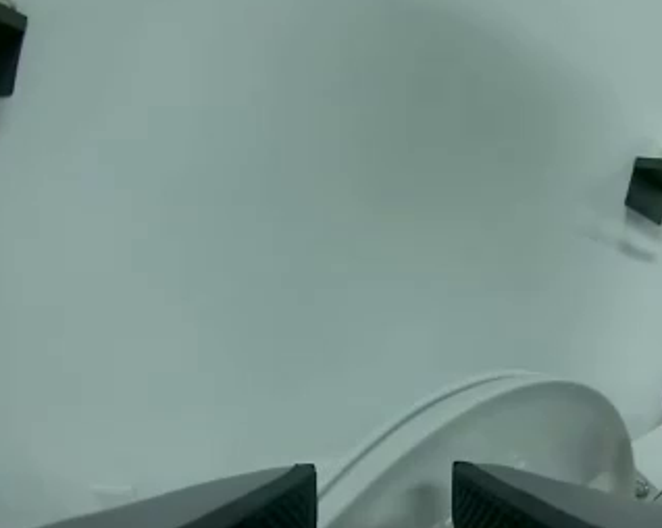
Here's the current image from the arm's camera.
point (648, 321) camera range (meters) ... 0.53
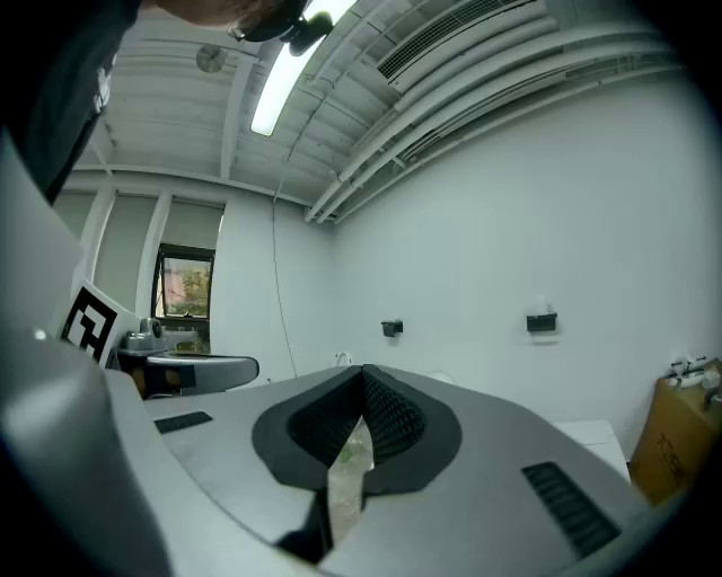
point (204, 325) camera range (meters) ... 1.79
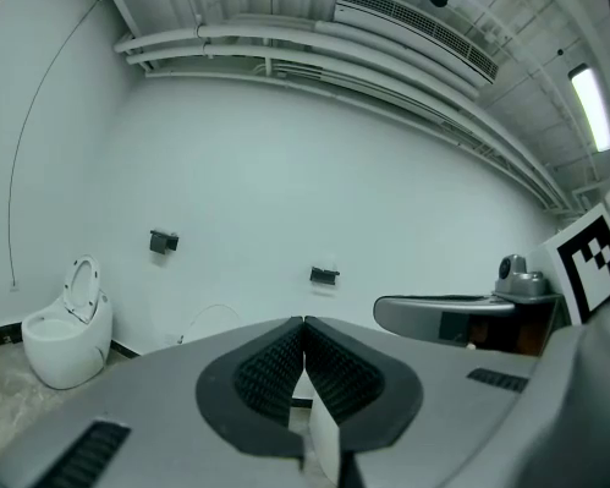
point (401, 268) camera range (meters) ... 1.31
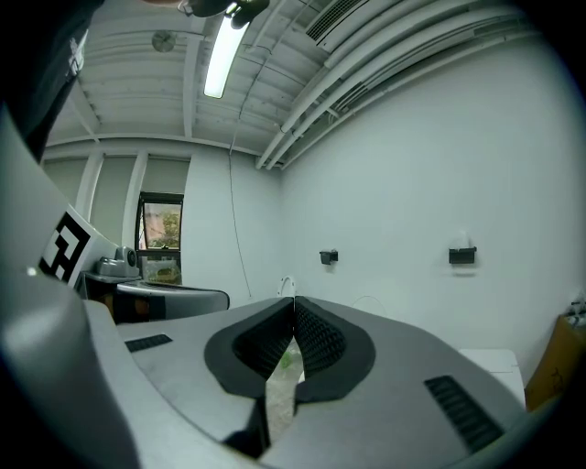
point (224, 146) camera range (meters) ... 1.85
